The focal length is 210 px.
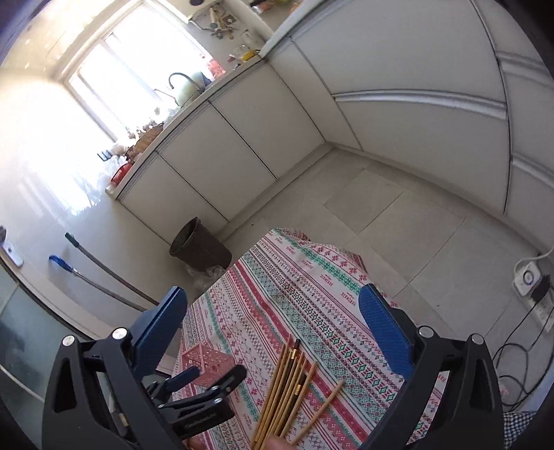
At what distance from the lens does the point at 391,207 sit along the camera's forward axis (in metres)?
0.75

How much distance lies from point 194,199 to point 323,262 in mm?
977

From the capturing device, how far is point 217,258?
1.14 metres

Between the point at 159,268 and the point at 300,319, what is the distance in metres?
0.95

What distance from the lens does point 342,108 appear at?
0.78 m

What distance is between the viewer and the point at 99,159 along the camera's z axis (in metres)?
1.06

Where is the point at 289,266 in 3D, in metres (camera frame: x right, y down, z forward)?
(0.038, 0.089, 0.506)

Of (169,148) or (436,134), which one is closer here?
(436,134)

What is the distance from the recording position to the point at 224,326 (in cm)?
49.5

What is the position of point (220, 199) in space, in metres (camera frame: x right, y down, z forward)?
(-0.317, -0.180, 1.257)

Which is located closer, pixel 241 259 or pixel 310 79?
pixel 241 259

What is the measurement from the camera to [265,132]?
113.5 centimetres

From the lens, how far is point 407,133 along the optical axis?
1.793 ft

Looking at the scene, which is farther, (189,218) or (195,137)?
(189,218)

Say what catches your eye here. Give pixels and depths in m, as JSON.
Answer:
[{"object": "chopsticks", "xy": [287, 391], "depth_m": 0.296}, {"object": "dark waste bin", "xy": [199, 248], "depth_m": 1.062}, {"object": "holder", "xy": [208, 363], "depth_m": 0.338}]

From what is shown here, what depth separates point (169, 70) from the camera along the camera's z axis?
1208 millimetres

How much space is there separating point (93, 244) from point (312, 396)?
0.99 meters

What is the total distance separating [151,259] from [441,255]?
131.5 centimetres
